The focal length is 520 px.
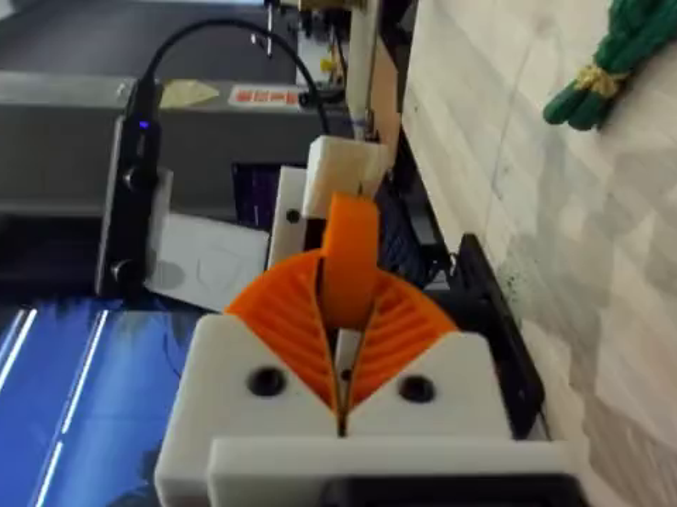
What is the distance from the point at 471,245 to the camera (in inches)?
20.02

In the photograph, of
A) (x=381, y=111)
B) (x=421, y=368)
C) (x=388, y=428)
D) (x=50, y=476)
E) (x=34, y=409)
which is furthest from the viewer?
(x=34, y=409)

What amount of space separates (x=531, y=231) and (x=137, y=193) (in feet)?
0.941

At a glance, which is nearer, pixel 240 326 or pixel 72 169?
pixel 240 326

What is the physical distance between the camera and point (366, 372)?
0.519 feet

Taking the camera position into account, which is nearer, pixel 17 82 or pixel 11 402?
pixel 11 402

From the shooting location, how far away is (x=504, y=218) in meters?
0.452

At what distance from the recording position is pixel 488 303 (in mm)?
449

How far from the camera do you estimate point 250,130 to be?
3.044m

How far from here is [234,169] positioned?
6.627 feet

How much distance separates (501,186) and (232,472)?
0.399 meters

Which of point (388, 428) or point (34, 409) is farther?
point (34, 409)

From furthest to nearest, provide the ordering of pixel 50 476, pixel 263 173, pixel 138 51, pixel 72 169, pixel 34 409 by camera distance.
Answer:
1. pixel 138 51
2. pixel 72 169
3. pixel 34 409
4. pixel 50 476
5. pixel 263 173

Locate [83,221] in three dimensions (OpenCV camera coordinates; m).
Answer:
(-1.677, -0.209, 3.354)

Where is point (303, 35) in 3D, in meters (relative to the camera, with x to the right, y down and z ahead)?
(-0.363, -2.283, 5.353)

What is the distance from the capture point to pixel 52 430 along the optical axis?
2711 mm

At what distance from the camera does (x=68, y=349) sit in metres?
3.050

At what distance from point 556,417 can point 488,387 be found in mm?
247

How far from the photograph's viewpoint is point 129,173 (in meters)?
0.328

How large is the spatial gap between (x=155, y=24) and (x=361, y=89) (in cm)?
439.3

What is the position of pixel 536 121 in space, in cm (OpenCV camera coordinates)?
(14.9, -10.0, 39.2)

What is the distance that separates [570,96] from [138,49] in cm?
568.8

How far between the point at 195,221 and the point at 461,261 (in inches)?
11.37
